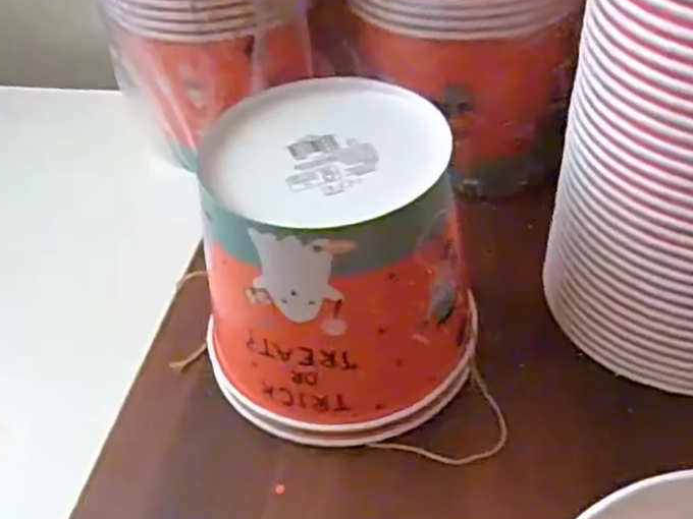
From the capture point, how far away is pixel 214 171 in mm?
375

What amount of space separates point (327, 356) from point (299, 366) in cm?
2.0

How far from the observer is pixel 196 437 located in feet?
1.421

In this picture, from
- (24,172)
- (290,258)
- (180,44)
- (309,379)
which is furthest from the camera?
(24,172)

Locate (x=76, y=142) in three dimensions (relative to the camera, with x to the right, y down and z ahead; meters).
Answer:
(-0.242, -0.105, 0.665)

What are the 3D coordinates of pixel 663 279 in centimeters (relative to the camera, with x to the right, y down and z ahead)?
(18.7, 1.2, 44.1)

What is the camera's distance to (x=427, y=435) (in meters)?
0.427

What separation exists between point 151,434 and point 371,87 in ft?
0.786

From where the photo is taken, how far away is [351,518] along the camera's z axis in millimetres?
398

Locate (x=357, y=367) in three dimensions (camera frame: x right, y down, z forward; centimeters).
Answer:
(0.6, 5.6, 38.7)

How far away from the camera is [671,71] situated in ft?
1.230

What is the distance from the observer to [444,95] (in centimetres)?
53.5

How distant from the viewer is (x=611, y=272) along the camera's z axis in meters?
0.457

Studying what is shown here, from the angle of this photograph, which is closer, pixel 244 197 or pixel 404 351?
pixel 244 197

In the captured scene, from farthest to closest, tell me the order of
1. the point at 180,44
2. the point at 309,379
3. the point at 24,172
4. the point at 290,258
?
the point at 24,172, the point at 180,44, the point at 309,379, the point at 290,258

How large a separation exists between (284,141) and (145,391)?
18.1cm

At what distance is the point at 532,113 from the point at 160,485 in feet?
1.158

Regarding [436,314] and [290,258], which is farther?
[436,314]

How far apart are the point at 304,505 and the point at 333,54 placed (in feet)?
0.972

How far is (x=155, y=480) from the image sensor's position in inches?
16.33

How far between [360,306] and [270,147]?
9.9 cm

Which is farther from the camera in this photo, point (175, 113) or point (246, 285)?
point (175, 113)

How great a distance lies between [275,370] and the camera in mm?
401
